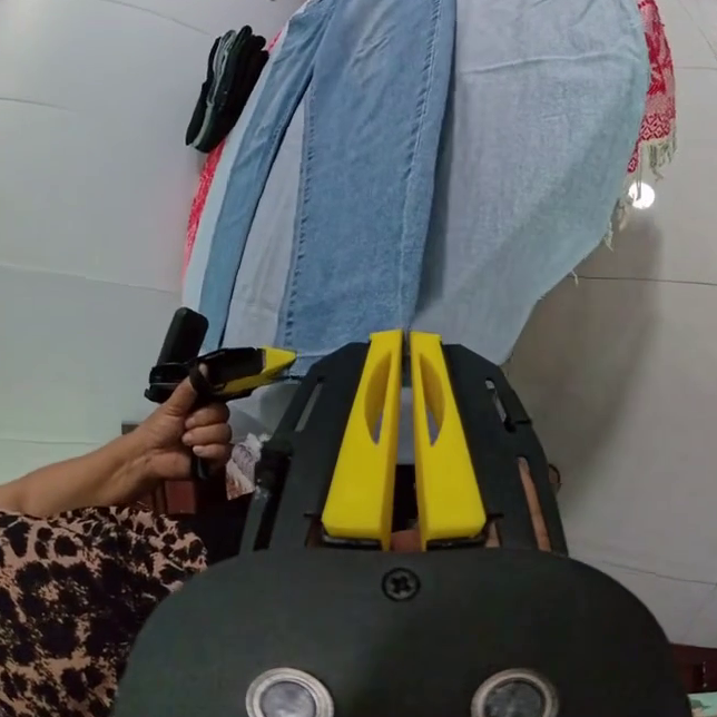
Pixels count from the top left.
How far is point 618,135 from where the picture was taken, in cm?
15
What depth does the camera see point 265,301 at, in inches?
17
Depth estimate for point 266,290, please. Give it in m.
0.44
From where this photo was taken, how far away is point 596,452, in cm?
68
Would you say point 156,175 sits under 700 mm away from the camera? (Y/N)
N
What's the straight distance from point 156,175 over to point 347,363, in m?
1.34
